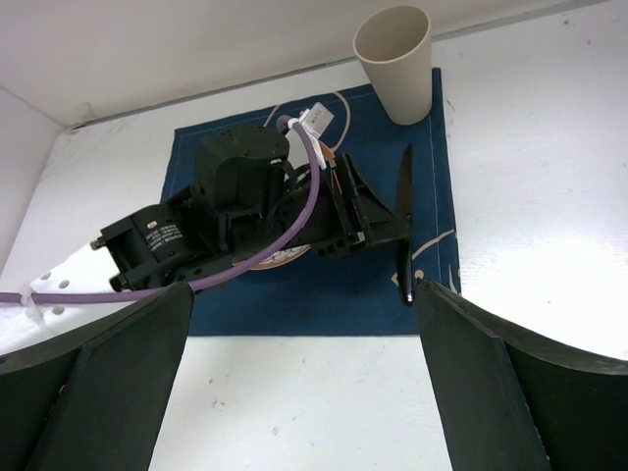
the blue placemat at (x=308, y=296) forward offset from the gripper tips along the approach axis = 6.8 inches
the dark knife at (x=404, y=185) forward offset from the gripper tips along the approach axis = 11.1 inches
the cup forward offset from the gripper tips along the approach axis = 15.7 inches
